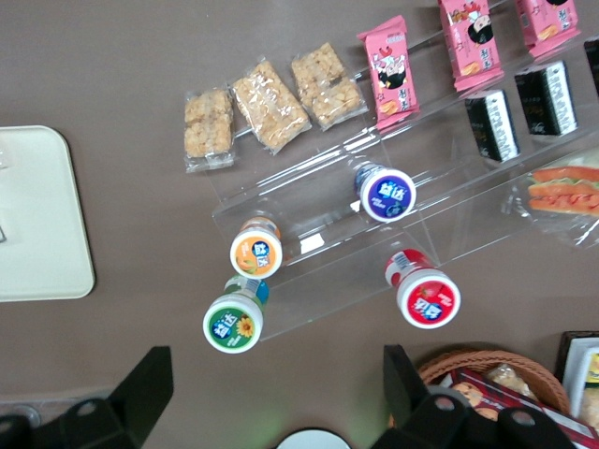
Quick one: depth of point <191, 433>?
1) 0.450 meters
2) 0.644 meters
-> 2
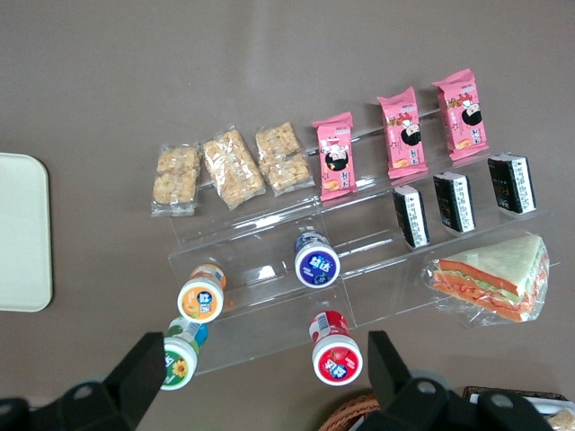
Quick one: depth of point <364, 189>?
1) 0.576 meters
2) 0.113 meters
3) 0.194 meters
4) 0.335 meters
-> 1
